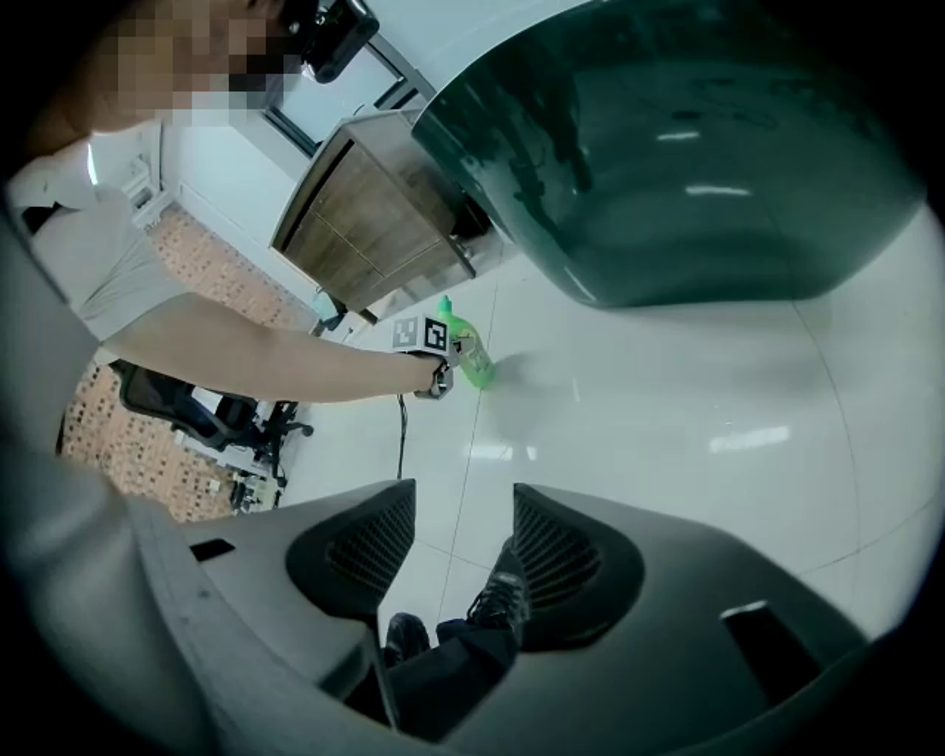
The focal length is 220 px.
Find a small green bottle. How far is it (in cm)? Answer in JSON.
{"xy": [476, 361], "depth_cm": 50.6}
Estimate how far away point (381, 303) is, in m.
1.456
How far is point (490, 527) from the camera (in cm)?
38.9
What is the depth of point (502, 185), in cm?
29.3
